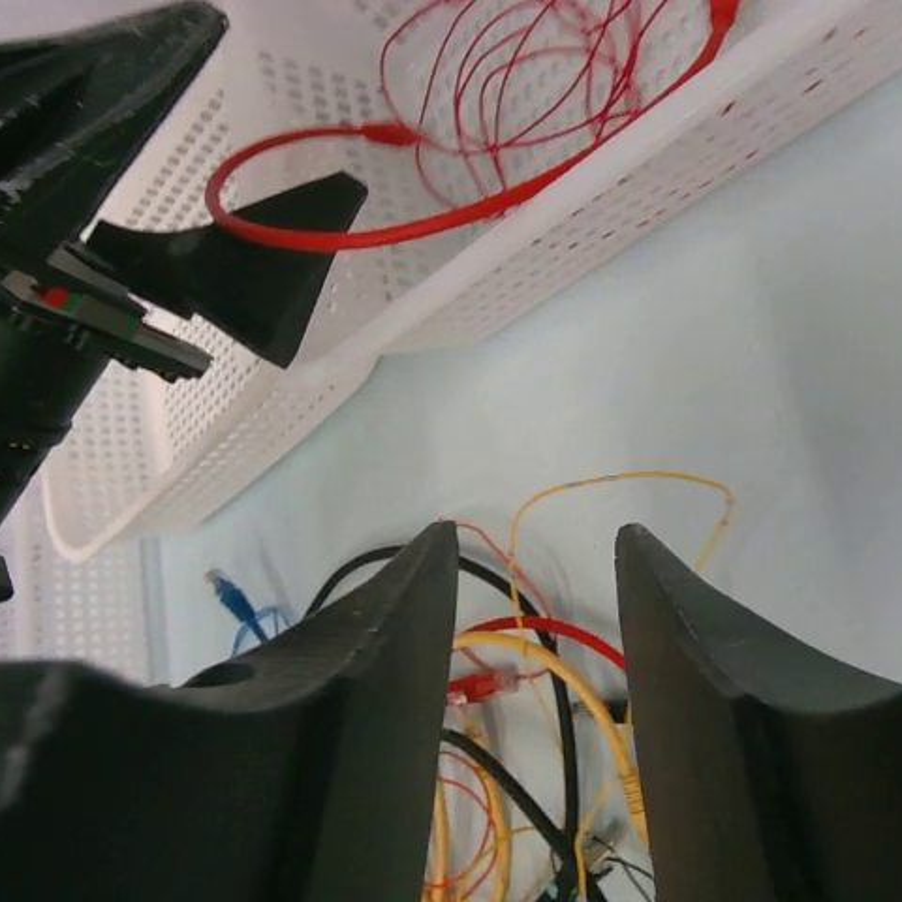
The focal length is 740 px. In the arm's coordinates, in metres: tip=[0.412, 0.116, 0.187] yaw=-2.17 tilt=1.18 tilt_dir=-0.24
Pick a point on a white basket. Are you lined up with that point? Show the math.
White basket: pixel (848, 47)
Where the gripper would land if lowered straight down: (834, 551)
Gap right in the image ≈ 0.039 m
Gap up in the image ≈ 0.152 m
Image right, in the arm's axes = (cos(yaw), sin(yaw)) = (cos(-2.17), sin(-2.17)) = (-0.564, -0.826)
Image up, in the arm's axes = (-sin(yaw), cos(yaw)) = (0.826, -0.564)
Move = gap right × image right + gap up × image up = 0.039 × (-0.564, -0.826) + 0.152 × (0.826, -0.564) = (0.104, -0.118) m
New position = tip + move = (0.412, 0.116) + (0.104, -0.118) = (0.516, -0.002) m
Distance to move = √(0.104² + (-0.118)²) = 0.157 m
Lined up (within 0.02 m)? 0.157 ≥ 0.02, so no
